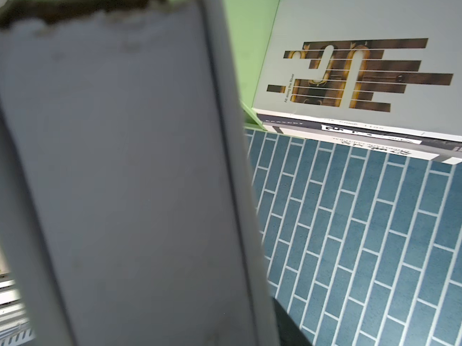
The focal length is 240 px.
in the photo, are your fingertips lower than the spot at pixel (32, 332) No
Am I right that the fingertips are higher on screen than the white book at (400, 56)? No
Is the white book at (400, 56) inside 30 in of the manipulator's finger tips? Yes
